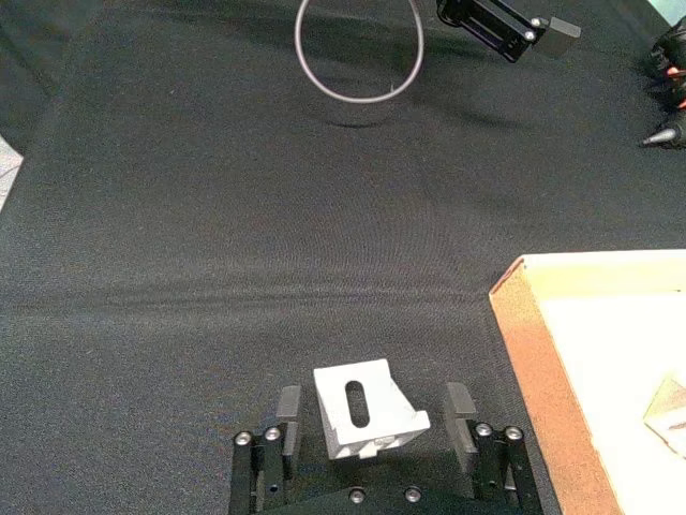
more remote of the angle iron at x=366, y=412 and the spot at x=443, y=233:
spot at x=443, y=233
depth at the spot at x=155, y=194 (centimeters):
24.4
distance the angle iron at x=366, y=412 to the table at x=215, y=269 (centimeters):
10.5
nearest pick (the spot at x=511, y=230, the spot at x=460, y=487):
spot at x=460, y=487
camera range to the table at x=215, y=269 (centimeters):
22.3
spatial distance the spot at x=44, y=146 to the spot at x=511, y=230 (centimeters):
29.3
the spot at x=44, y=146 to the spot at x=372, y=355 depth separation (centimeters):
4.2
